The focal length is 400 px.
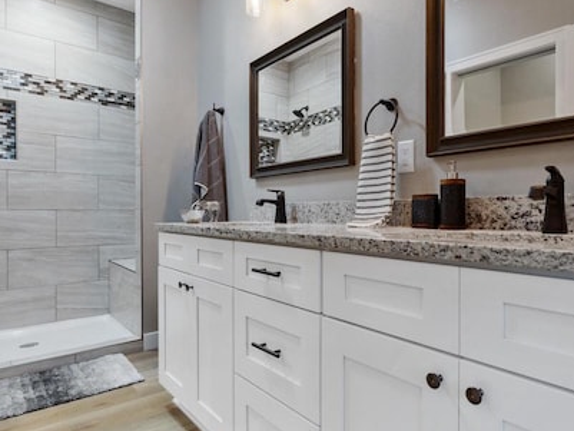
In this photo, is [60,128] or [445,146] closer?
[445,146]

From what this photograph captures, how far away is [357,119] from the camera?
1.63 meters

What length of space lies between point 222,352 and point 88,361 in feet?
5.12

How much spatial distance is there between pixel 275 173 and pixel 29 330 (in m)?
2.29

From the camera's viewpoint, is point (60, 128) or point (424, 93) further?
point (60, 128)

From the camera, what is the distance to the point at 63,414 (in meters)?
1.90

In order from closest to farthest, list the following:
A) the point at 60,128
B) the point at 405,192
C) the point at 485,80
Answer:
the point at 485,80 < the point at 405,192 < the point at 60,128

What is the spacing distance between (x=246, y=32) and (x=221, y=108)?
19.2 inches

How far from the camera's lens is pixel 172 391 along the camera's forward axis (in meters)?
1.79

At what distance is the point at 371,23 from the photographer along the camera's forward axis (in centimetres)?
156

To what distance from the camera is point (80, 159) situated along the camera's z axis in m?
3.31

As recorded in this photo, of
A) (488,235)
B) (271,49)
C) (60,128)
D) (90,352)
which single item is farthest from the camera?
(60,128)

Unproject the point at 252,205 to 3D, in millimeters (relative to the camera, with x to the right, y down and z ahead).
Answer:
(-188, -55, 2342)

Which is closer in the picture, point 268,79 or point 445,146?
point 445,146

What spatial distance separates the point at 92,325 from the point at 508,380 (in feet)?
10.3

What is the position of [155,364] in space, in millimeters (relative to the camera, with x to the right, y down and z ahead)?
(-790, 910, 2497)

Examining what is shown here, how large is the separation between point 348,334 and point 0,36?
11.1ft

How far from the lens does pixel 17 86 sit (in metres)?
3.08

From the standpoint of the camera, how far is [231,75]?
2.52 m

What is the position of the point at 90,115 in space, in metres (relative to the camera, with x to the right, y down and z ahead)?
(-1.55, -0.80, 3.36)

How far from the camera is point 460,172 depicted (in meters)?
1.26

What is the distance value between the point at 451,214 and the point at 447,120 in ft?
1.06

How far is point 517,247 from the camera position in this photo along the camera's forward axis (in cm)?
61
